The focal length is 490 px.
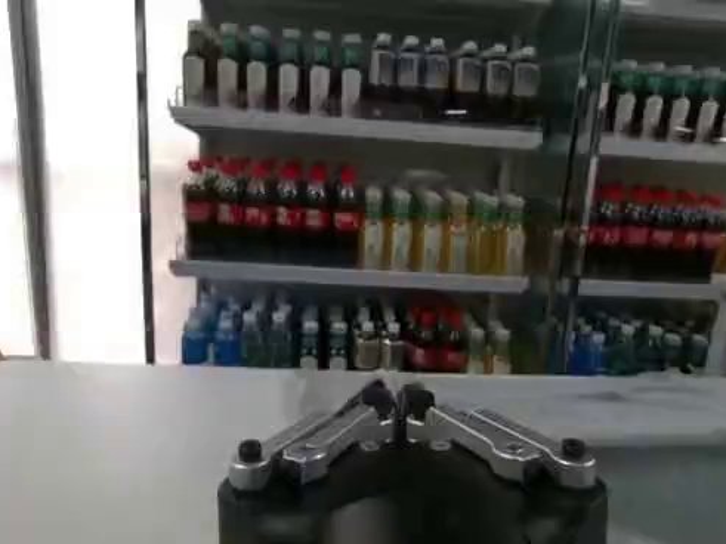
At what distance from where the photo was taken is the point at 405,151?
4.973 ft

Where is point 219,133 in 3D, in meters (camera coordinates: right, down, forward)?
(-0.425, -0.410, 1.454)

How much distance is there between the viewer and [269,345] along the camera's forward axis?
4.076 feet

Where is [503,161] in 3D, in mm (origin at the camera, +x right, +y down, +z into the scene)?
(450, -352, 1560)

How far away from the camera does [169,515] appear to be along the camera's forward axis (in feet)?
0.85

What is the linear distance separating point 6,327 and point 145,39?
4.718 feet

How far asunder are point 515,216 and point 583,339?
0.40m

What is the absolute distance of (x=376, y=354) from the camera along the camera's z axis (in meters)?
1.26

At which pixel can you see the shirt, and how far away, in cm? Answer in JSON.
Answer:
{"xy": [661, 426], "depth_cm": 39.1}

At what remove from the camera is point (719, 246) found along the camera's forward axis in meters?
1.28

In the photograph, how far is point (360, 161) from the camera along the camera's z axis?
1.51 meters

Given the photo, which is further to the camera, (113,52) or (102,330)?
(102,330)

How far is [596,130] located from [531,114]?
223mm

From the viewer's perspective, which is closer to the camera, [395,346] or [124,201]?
[395,346]

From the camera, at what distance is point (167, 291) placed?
6.003ft

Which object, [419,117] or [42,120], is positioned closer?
[419,117]

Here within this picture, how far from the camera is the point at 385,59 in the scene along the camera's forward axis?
3.817 feet

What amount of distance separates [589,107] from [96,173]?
1.63 metres
